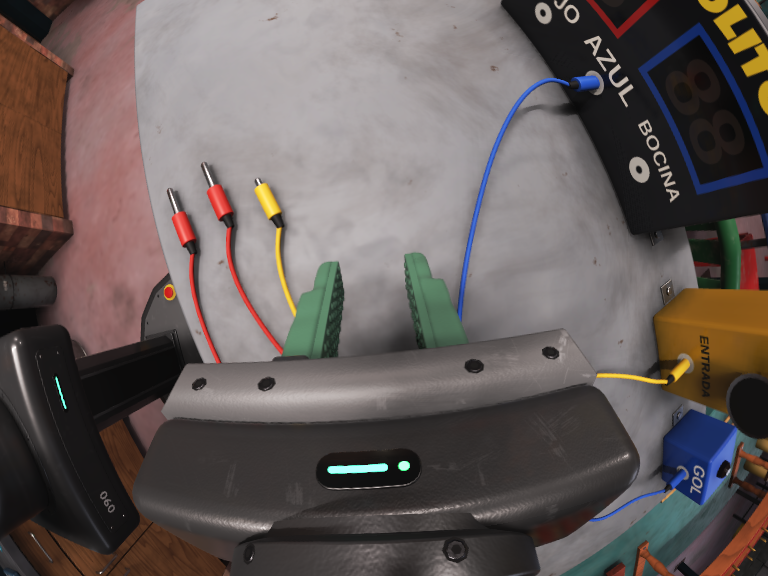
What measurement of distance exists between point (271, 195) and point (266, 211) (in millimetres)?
13

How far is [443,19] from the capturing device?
23.6 cm

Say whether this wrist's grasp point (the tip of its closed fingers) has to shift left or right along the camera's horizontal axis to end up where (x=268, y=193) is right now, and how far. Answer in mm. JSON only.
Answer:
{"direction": "left", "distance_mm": 83}

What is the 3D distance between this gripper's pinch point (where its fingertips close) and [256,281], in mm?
118

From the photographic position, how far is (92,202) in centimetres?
99.1

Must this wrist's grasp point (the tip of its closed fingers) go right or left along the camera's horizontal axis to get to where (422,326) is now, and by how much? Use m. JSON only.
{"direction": "right", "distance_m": 0.019}

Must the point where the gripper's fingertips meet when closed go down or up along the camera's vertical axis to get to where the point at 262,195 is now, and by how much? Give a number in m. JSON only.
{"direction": "up", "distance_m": 0.063}

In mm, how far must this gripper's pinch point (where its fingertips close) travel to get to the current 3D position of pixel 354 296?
77

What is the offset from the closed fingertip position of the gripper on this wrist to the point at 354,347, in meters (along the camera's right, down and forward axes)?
(-0.017, 0.053, 0.074)

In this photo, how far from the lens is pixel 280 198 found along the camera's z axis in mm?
233

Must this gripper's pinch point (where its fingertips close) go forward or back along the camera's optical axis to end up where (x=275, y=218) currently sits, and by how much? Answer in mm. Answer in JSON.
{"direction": "forward", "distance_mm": 60}

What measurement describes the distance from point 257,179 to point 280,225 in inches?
1.74

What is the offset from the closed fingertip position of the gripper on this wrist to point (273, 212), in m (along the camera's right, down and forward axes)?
(-0.078, -0.049, 0.058)

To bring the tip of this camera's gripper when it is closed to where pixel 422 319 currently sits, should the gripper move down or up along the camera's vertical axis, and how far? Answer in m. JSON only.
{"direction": "down", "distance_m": 0.019}

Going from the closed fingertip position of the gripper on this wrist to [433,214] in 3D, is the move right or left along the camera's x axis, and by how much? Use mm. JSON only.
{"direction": "right", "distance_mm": 44}

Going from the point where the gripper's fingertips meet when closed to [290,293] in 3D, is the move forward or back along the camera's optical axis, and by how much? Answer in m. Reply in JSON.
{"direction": "forward", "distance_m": 0.071}

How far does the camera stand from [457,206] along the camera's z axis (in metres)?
0.24

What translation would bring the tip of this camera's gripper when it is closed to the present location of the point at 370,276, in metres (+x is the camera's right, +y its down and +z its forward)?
(-0.005, -0.001, 0.074)

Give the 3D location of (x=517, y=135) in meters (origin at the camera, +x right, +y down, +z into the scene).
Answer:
(0.120, -0.137, 0.241)
